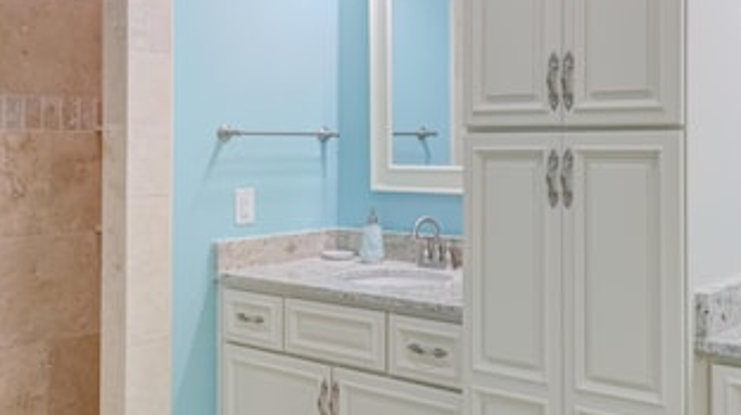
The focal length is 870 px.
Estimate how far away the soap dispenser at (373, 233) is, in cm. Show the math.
Opposite edges: (371, 210), (371, 263)
Real size ≈ 18.9 cm
Apparent size = 263 − 210 = 53 px
Depth = focal length × real size ÷ apparent size = 870 × 18.9 ÷ 53 = 310.2 cm
